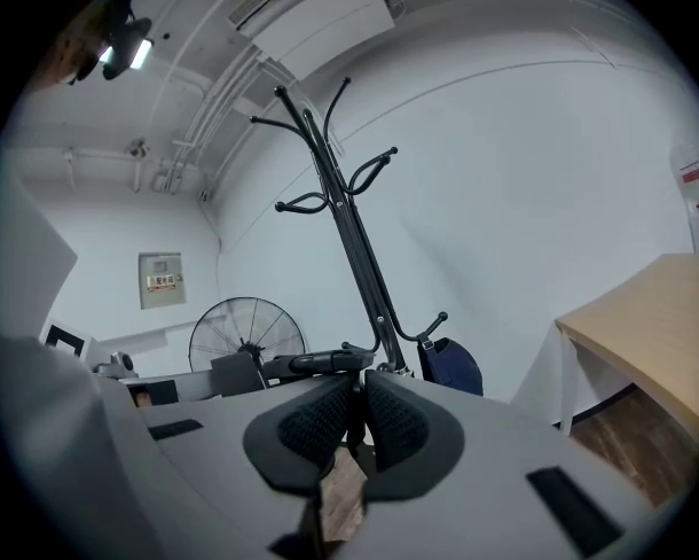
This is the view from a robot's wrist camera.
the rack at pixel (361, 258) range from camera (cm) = 35.4
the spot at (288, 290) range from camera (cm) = 132.5
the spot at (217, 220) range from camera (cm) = 202.0
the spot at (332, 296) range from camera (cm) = 111.6
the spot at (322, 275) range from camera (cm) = 115.2
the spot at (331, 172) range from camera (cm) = 36.5
